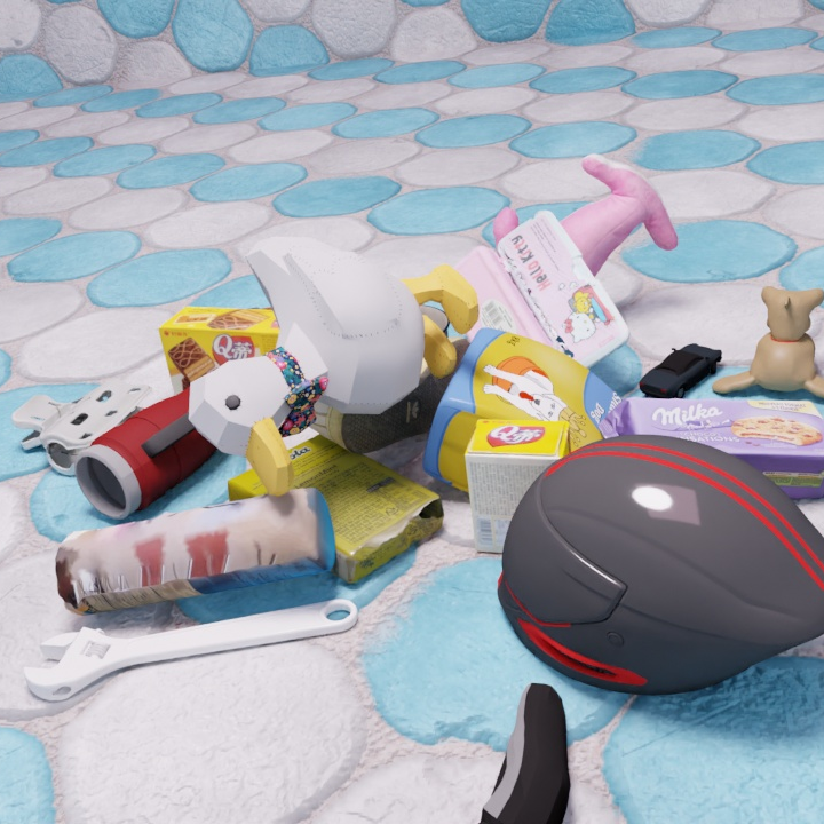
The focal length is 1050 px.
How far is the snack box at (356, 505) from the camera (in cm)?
97.6
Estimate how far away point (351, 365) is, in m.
0.843
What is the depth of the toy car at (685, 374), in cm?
111.6
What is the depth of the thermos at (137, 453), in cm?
107.7
